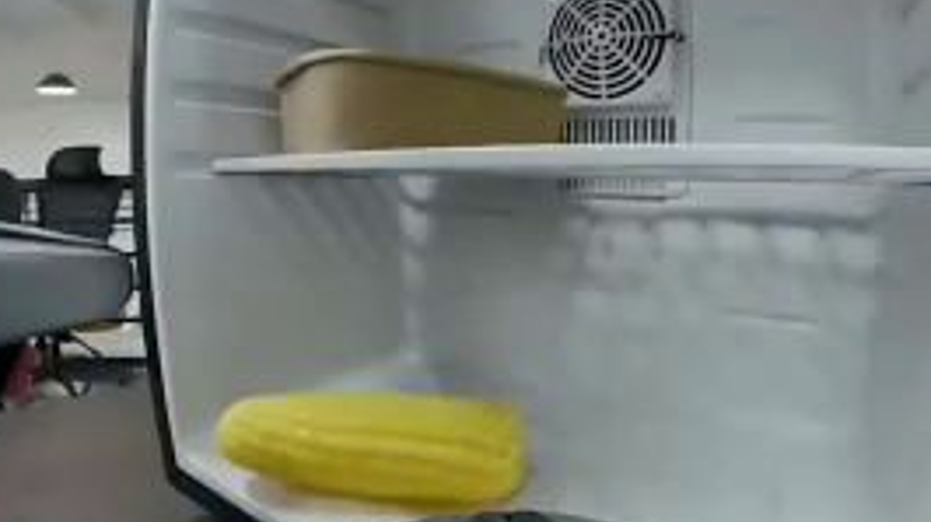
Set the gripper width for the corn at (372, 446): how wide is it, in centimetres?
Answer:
around 5.2 centimetres
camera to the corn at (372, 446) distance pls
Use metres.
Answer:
around 0.230 metres
